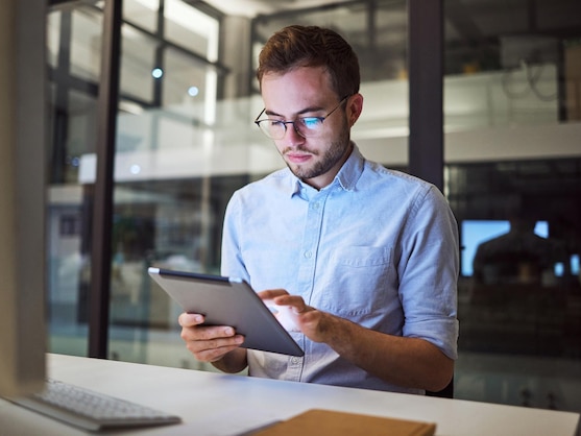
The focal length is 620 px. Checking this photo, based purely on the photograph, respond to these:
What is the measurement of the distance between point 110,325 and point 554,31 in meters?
2.38

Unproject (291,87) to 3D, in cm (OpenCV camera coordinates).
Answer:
(0, -30, 143)

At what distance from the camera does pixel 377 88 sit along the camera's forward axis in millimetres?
2628

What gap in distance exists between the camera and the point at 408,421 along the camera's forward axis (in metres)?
0.69

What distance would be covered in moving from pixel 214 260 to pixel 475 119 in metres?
1.37

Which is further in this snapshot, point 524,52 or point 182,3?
point 182,3

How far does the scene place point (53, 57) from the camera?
3.38 meters

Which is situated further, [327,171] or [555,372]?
[555,372]

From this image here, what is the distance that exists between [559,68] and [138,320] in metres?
2.22

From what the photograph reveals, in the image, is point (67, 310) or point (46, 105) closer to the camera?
point (46, 105)

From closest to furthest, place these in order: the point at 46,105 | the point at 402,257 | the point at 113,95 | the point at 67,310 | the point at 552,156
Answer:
the point at 46,105, the point at 402,257, the point at 552,156, the point at 113,95, the point at 67,310

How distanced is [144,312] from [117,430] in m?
2.47

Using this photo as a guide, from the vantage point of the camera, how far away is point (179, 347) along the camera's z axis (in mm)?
3017

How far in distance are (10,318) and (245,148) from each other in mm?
2452

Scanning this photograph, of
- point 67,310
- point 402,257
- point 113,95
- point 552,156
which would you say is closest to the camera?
point 402,257

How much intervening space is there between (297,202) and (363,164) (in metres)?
0.19

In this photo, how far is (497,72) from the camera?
250 centimetres

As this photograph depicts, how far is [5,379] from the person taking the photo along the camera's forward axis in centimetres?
58

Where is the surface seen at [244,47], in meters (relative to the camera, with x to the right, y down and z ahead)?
(-0.22, -0.82, 3.00)

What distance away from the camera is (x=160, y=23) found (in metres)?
3.06

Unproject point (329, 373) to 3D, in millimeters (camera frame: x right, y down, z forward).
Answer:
(83, 336, 1348)

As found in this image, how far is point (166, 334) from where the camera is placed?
308 cm

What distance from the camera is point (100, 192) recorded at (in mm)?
2639
